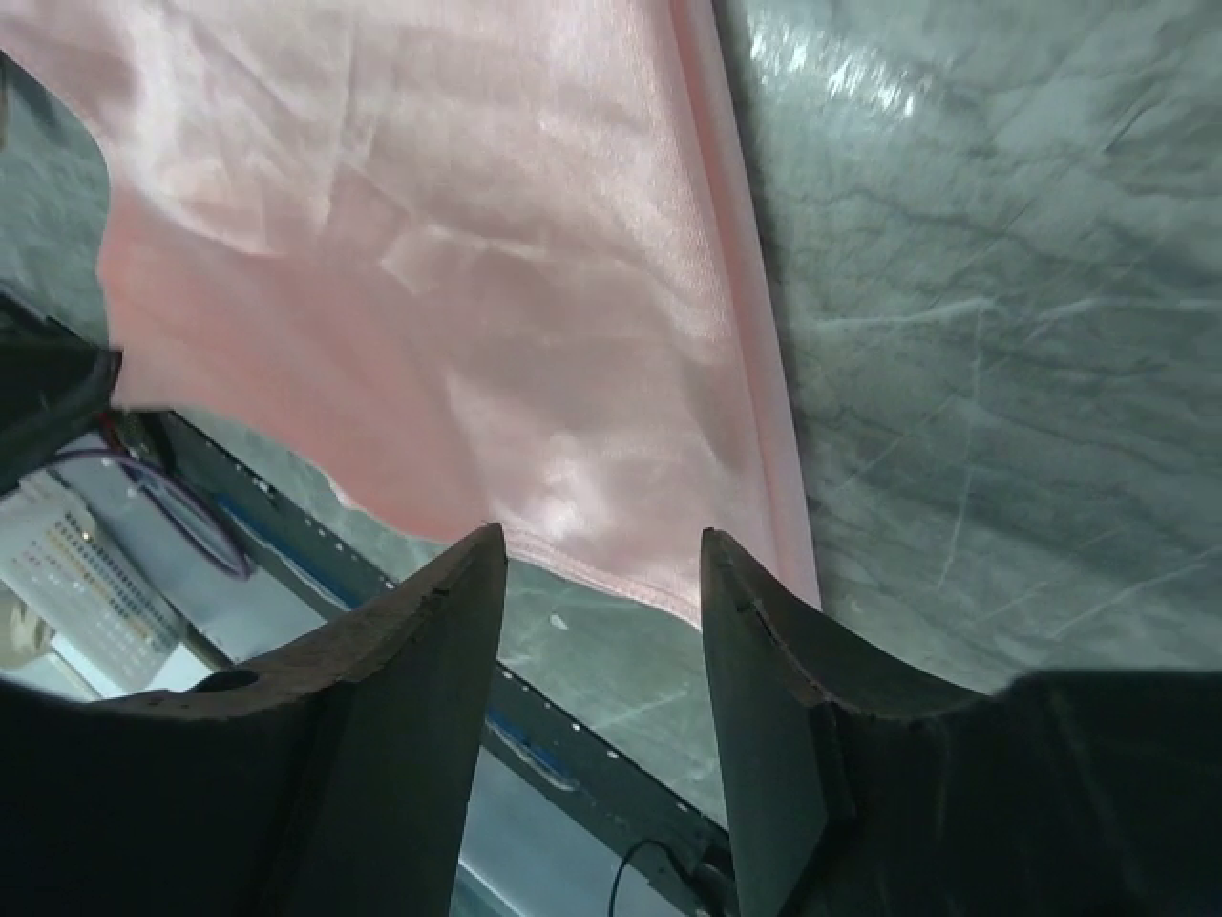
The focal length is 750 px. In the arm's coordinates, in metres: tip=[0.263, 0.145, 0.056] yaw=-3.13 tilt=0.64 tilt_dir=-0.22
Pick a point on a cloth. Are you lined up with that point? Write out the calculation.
Cloth: at (440, 243)
Where the gripper would land if it went straight down: (705, 441)
Gap right in the picture ≈ -0.081 m
Gap up in the picture ≈ 0.026 m
Picture right, in the arm's axes = (cos(yaw), sin(yaw)) = (cos(-3.13), sin(-3.13)) = (-1.000, -0.012)
Picture up, in the arm's axes = (-sin(yaw), cos(yaw)) = (0.012, -1.000)
Move = gap right * picture right + gap up * picture up = -0.081 * (-1.000, -0.012) + 0.026 * (0.012, -1.000) = (0.081, -0.025) m
New position = tip + move = (0.263, 0.145) + (0.081, -0.025) = (0.344, 0.120) m
Distance to move = sqrt(0.081^2 + (-0.025)^2) = 0.085 m
Lined up (within 0.02 m)? 0.085 >= 0.02, so no
